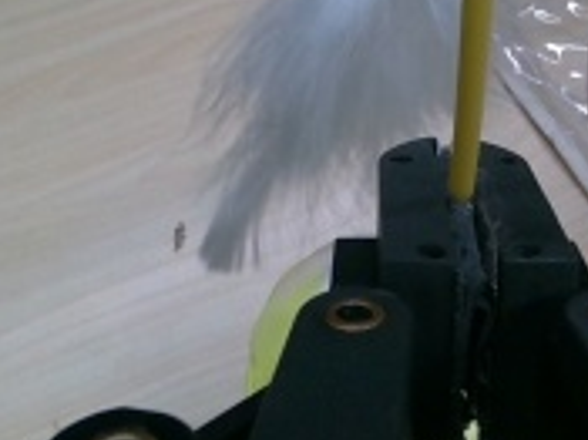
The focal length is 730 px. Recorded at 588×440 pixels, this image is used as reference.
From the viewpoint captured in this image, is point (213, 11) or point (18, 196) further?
point (213, 11)

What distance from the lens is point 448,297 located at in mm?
84

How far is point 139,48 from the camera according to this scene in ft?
1.44

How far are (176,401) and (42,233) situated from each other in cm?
11.4

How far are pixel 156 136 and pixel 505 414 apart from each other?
352mm

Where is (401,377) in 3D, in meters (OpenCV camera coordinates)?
(0.010, 0.014, 0.066)

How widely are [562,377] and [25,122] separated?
0.39m

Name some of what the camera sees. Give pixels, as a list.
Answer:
- white feather tuft [334,82]

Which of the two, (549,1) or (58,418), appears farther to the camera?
(549,1)

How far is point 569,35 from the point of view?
42.9 centimetres

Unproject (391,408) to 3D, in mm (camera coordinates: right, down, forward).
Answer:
(8, 16, 62)

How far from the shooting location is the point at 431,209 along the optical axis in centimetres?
9.4

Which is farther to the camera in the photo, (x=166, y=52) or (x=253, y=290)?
(x=166, y=52)

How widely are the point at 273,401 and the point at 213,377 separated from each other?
30.5cm

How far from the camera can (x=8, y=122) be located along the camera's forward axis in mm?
420

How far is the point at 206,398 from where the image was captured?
35.7 centimetres

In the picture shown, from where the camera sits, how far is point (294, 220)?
38.1cm

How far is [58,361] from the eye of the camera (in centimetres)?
36.7
